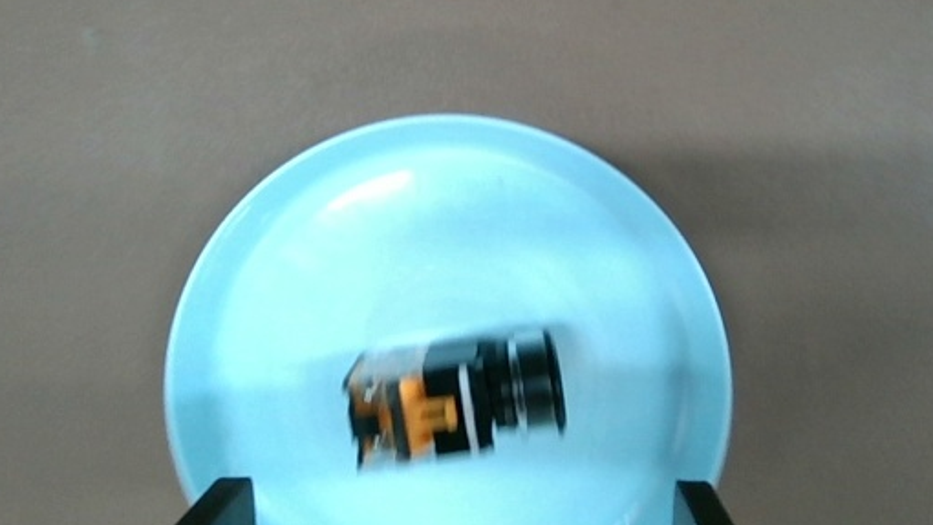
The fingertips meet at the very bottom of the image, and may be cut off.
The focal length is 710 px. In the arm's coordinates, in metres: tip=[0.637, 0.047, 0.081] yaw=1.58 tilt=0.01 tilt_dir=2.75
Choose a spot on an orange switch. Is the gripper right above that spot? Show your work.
Orange switch: at (458, 397)
Going straight down, the gripper lands at: (475, 438)
Error right in the image ~ -0.005 m
Error up in the image ~ 0.013 m
Image right, in the arm's axes = (cos(yaw), sin(yaw)) = (cos(1.58), sin(1.58)) = (-0.009, 1.000)
Image up, in the arm's axes = (-sin(yaw), cos(yaw)) = (-1.000, -0.009)
Move = error right * image right + error up * image up = -0.005 * (-0.009, 1.000) + 0.013 * (-1.000, -0.009) = (-0.013, -0.005) m
Target = tip + move = (0.637, 0.047) + (-0.013, -0.005) = (0.624, 0.042) m
Distance to move = sqrt((-0.013)**2 + (-0.005)**2) = 0.014 m
Lined up (within 0.02 m)? 0.014 < 0.02, so yes
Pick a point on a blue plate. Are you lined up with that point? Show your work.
Blue plate: at (450, 216)
Going straight down, the gripper lands at: (475, 438)
Error right in the image ~ -0.007 m
Error up in the image ~ 0.068 m
Image right, in the arm's axes = (cos(yaw), sin(yaw)) = (cos(1.58), sin(1.58)) = (-0.009, 1.000)
Image up, in the arm's axes = (-sin(yaw), cos(yaw)) = (-1.000, -0.009)
Move = error right * image right + error up * image up = -0.007 * (-0.009, 1.000) + 0.068 * (-1.000, -0.009) = (-0.068, -0.008) m
Target = tip + move = (0.637, 0.047) + (-0.068, -0.008) = (0.569, 0.039) m
Distance to move = sqrt((-0.068)**2 + (-0.008)**2) = 0.068 m
Lined up (within 0.02 m)? 0.068 >= 0.02, so no
